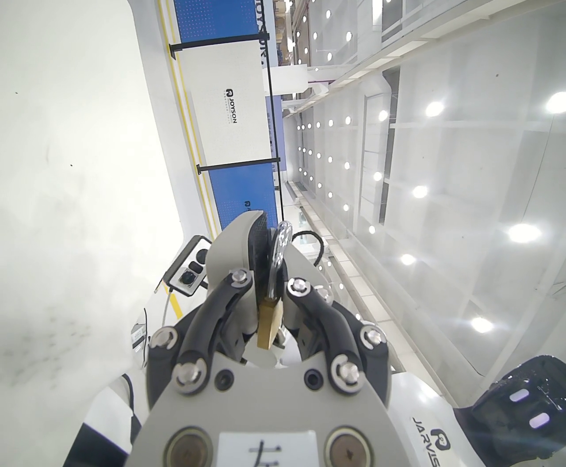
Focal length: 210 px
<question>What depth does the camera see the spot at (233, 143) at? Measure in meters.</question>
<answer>Approx. 2.86 meters</answer>
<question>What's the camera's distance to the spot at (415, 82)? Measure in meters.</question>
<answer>Approx. 6.89 meters</answer>
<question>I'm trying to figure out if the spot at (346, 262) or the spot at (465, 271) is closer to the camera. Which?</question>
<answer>The spot at (465, 271)</answer>
